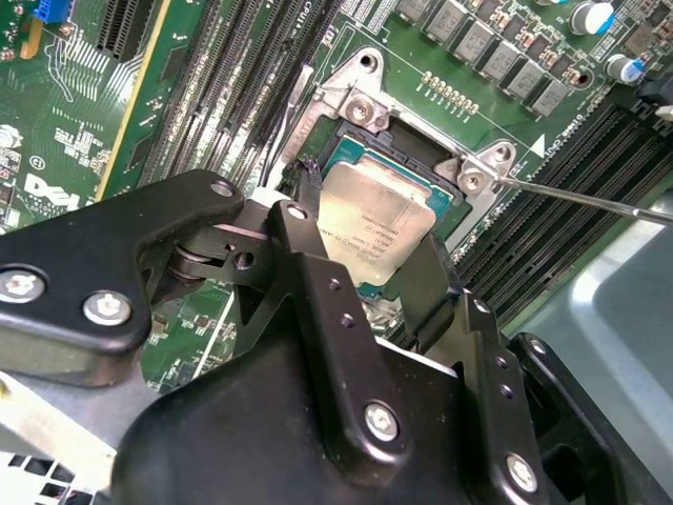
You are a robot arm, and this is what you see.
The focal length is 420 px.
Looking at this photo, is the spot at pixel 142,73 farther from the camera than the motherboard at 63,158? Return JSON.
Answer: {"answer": false}
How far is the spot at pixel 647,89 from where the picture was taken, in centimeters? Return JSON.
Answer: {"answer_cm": 12.3}
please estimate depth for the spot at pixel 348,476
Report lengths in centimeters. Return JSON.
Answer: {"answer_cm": 6.0}
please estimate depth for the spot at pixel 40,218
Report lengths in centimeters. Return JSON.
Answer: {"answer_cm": 15.9}
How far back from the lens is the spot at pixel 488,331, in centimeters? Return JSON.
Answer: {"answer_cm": 10.9}
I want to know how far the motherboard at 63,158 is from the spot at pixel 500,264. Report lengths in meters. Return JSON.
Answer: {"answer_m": 0.169}
